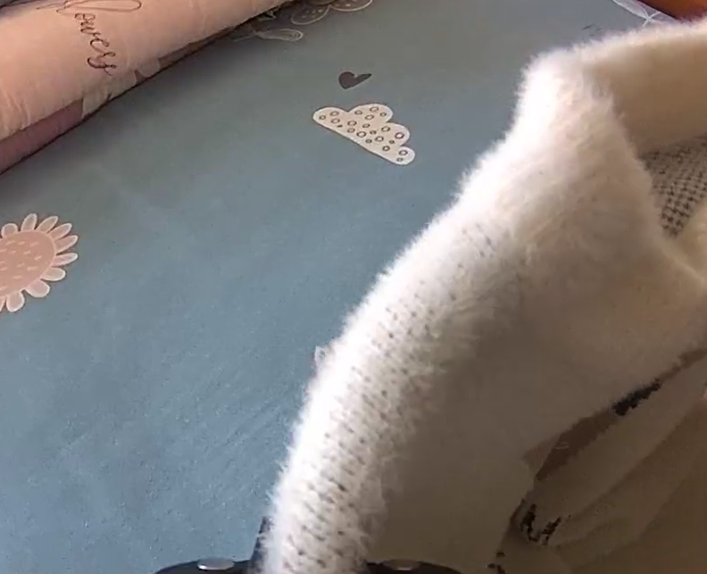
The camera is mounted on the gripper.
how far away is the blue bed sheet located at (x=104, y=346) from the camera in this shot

20.3 inches

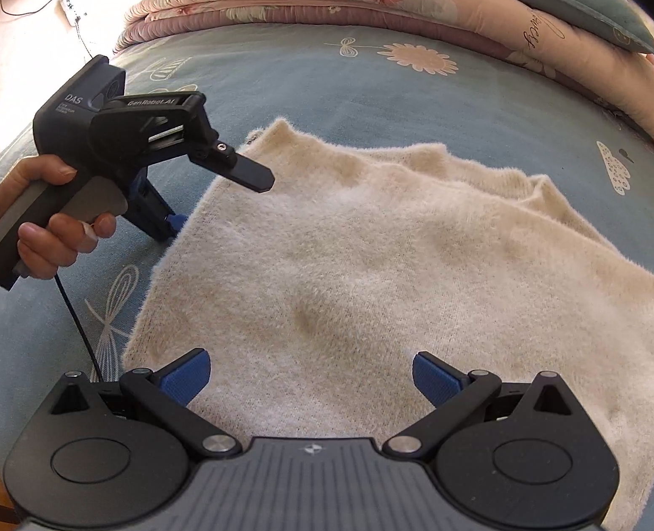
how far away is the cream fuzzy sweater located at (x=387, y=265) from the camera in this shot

8.3 inches

